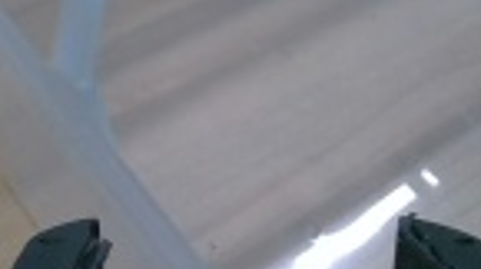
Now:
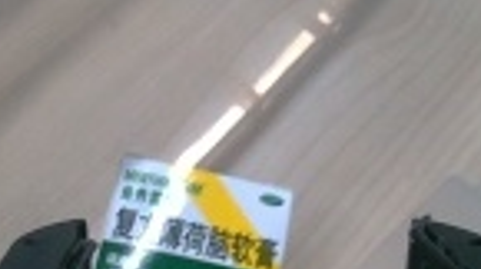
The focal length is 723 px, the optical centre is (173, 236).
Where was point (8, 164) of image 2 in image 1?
[170, 145]
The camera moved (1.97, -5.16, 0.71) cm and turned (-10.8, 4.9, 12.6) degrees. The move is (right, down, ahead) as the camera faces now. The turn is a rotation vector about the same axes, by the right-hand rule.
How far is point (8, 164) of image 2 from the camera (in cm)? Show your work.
Match in image 1: (170, 145)
Lens distortion: small
Without the rotation = (170, 145) rotated by (10.8, -4.9, -12.6) degrees = (71, 12)
Disparity in y = 12 − 164 = -152 px
Pixels from centre = 12 − 236 = -224 px
Depth = (focal length × move down − pixels from centre × move ahead) ÷ disparity = (723 × (-5.16) − (-224) × 0.71) ÷ (-152) = (-3730.68 − (-159.04)) ÷ (-152) = -3571.64 ÷ (-152) = 23.5 cm
